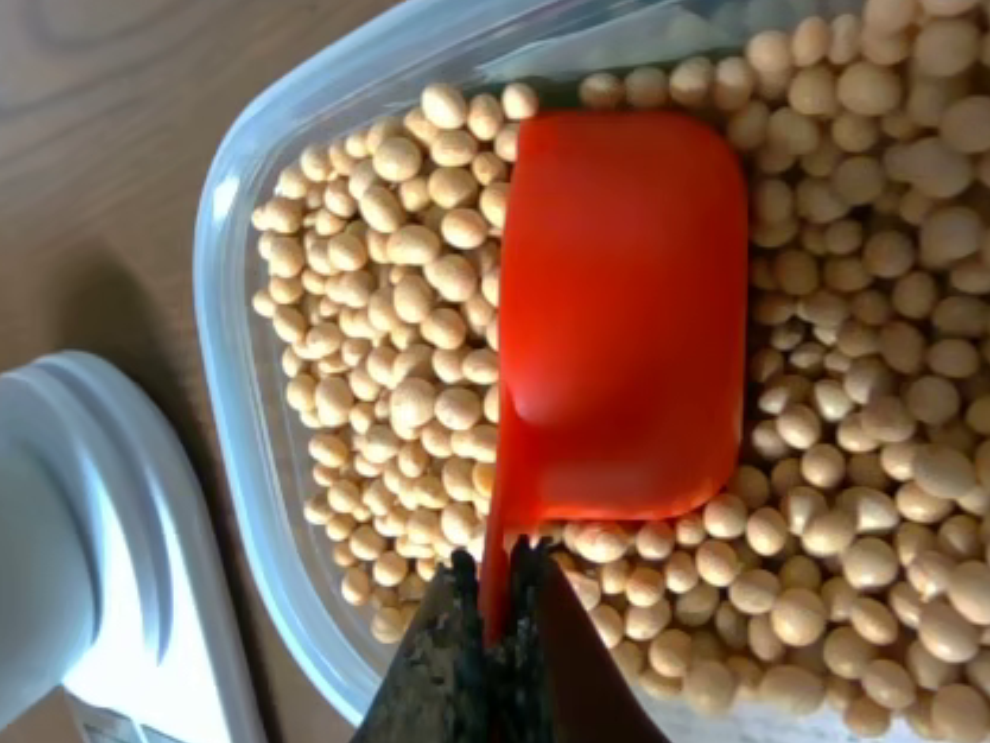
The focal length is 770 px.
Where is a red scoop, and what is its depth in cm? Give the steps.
Pixel: (620, 319)
Opposite edges: (503, 371), (742, 386)
Size in pixels = sqrt((742 - 503)^2 + (386 - 371)^2) = 239 px
True size: about 3.1 cm
Depth = focal length * true size / size in pixels = 770 * 3.1 / 239 = 10.0 cm
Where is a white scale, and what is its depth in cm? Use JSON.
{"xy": [157, 684], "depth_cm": 30.5}
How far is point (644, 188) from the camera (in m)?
0.10
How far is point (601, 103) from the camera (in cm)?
10.8
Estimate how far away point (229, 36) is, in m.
0.24
